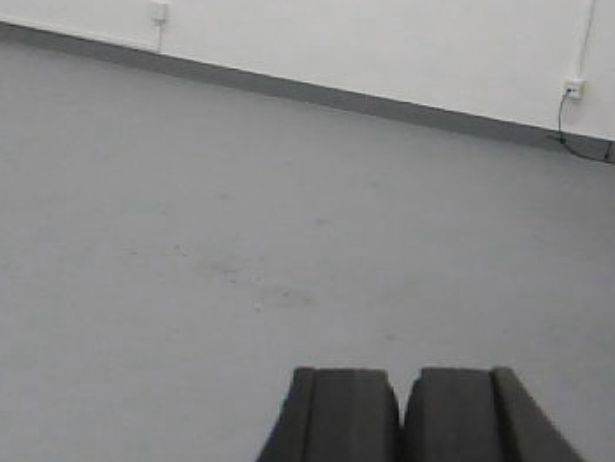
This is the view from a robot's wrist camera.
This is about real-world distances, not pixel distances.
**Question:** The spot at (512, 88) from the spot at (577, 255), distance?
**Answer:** around 135.5 cm

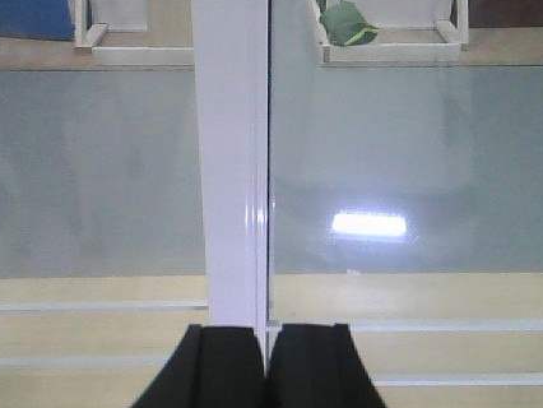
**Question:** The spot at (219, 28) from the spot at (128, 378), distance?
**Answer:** around 58.8 cm

